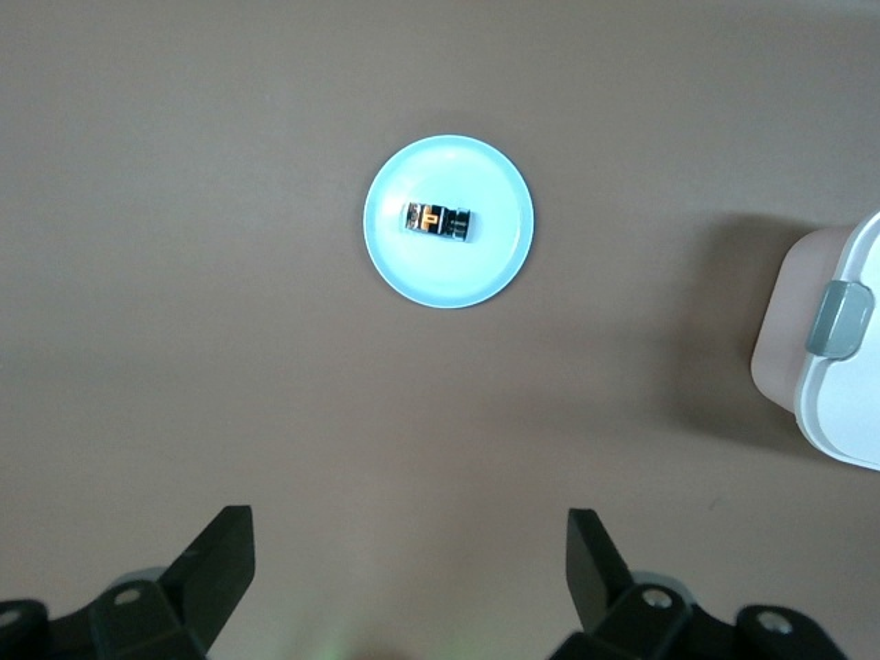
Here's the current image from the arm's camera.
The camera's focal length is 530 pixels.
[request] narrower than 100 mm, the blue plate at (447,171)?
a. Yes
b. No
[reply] b
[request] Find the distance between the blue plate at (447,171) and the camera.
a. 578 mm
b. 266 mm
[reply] a
